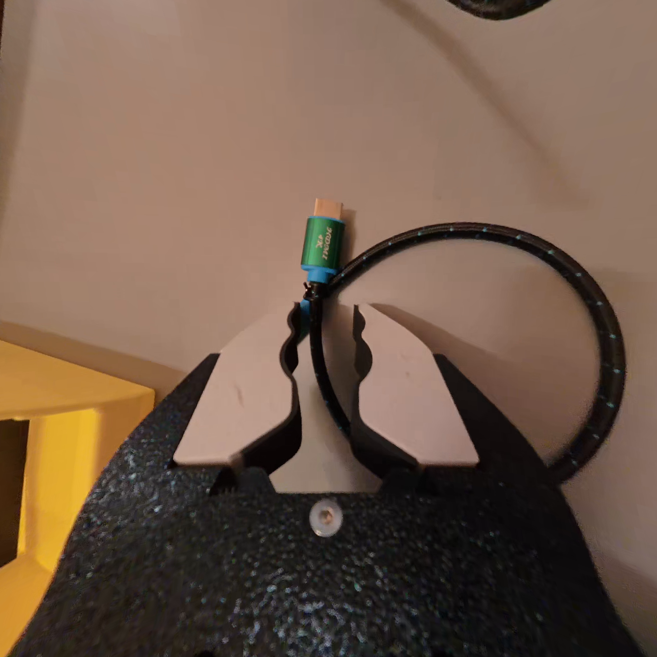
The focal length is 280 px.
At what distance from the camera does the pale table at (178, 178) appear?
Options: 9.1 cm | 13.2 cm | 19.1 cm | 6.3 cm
19.1 cm
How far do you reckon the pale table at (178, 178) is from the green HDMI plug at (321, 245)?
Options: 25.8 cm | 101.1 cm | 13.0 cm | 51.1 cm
13.0 cm
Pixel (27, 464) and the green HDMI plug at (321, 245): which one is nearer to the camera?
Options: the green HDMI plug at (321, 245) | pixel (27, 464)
the green HDMI plug at (321, 245)
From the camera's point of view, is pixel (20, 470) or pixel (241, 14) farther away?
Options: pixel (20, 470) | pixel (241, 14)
pixel (20, 470)
